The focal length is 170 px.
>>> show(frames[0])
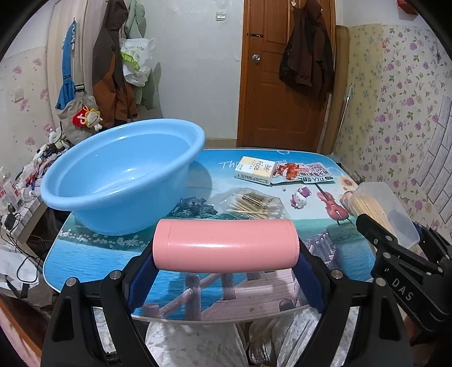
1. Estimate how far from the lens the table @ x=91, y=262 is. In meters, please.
approximately 0.159 metres
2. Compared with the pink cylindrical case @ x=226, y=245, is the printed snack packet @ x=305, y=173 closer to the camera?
no
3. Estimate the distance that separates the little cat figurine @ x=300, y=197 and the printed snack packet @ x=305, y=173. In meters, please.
approximately 0.116 metres
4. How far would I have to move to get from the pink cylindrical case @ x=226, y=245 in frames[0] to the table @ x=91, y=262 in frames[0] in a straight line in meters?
approximately 0.196 metres
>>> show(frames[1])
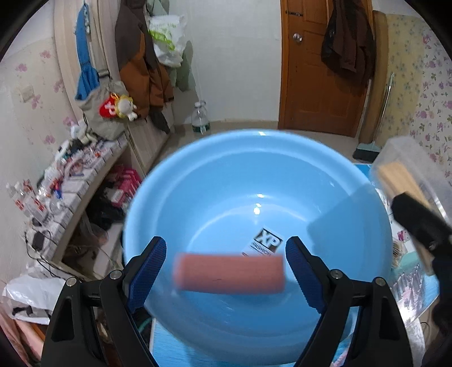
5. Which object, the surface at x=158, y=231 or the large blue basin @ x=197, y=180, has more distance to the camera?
the large blue basin @ x=197, y=180
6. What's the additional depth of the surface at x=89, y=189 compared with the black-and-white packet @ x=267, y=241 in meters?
approximately 0.380 metres
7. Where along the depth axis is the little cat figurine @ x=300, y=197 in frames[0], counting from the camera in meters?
approximately 0.243 metres
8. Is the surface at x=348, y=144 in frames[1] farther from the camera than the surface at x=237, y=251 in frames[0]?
yes
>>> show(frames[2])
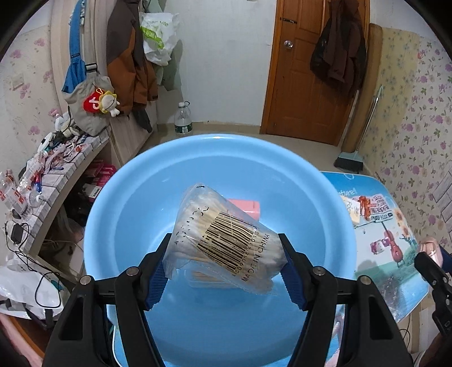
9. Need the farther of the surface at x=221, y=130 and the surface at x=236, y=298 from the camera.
the surface at x=221, y=130
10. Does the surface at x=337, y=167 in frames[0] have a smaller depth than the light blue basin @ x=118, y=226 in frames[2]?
no
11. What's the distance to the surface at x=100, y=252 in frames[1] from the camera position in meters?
approximately 0.725 metres
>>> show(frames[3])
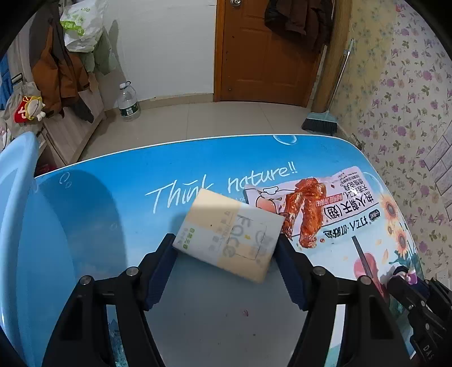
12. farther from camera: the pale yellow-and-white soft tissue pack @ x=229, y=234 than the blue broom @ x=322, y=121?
no
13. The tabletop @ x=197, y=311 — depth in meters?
approximately 0.097 metres
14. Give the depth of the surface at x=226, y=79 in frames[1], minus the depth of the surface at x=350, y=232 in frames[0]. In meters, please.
1.039 metres
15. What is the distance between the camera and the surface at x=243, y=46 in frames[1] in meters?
approximately 1.018 metres
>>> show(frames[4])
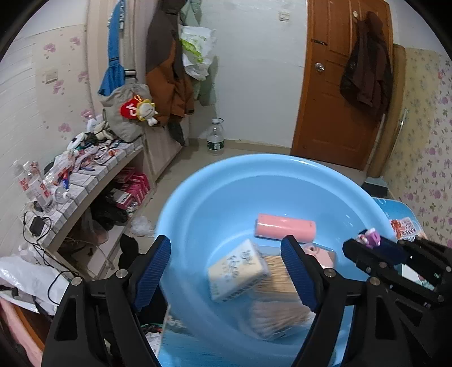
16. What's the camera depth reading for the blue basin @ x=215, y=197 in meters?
approximately 0.220 metres
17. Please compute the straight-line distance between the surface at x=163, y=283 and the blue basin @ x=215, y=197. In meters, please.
approximately 0.133 metres
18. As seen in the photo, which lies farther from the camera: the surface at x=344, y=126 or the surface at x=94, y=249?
the surface at x=344, y=126
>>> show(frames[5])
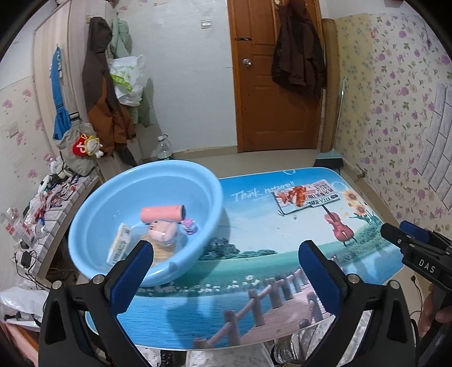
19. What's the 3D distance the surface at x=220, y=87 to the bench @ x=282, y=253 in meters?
approximately 1.498 metres
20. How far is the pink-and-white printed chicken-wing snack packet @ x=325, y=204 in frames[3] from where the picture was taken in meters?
approximately 0.144 metres
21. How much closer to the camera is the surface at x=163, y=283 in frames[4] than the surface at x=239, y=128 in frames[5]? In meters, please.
1.495 metres
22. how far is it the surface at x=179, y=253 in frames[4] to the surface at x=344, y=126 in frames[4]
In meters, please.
approximately 1.739 metres
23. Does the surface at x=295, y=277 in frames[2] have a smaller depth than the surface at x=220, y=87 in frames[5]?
yes
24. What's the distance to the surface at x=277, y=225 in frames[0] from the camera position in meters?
approximately 0.103 metres
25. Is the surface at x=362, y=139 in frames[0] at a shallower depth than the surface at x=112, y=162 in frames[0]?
no
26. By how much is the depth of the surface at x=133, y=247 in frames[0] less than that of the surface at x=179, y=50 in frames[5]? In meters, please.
0.892 metres
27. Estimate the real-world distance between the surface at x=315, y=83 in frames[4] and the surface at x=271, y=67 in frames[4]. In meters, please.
approximately 0.397 metres
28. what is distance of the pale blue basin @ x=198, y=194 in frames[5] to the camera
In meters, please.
approximately 0.301 metres
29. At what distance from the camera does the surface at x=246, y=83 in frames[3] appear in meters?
approximately 1.235 metres
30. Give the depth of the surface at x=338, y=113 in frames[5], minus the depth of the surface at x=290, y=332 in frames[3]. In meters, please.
1.134 metres
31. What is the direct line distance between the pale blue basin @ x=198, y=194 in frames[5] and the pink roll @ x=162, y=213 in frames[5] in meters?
approximately 0.081 metres
